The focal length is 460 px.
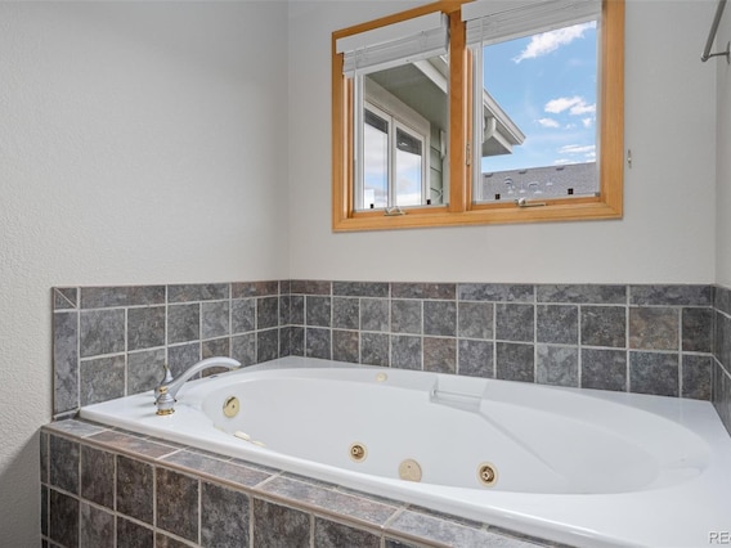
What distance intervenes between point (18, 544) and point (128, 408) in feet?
1.54

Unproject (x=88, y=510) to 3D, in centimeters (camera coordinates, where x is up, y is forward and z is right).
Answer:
(-65, 129, -76)

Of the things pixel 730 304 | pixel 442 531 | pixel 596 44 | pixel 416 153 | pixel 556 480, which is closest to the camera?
pixel 442 531

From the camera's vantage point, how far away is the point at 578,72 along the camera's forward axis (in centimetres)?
180

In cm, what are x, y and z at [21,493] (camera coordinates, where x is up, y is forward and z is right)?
(-66, 140, -103)

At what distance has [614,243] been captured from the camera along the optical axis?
1.67 metres

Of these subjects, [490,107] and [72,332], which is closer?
[72,332]

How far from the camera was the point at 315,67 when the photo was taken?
2.35 metres

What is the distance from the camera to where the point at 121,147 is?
1667 millimetres

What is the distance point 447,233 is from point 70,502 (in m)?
1.61

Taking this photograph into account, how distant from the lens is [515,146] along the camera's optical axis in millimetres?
1931

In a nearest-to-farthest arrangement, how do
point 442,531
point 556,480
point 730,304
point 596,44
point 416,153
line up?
point 442,531 → point 730,304 → point 556,480 → point 596,44 → point 416,153

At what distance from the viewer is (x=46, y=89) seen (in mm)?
1460

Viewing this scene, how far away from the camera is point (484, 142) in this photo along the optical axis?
6.60ft

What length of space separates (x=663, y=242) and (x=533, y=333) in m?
0.56

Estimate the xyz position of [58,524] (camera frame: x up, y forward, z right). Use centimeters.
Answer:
(-74, 139, -91)

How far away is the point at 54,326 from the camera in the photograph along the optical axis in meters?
1.48

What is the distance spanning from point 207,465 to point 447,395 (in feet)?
3.41

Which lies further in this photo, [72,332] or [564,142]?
[564,142]

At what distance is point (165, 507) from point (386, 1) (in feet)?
7.13

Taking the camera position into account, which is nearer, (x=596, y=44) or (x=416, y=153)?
(x=596, y=44)

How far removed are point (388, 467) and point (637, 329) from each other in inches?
42.1

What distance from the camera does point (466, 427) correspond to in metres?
1.69
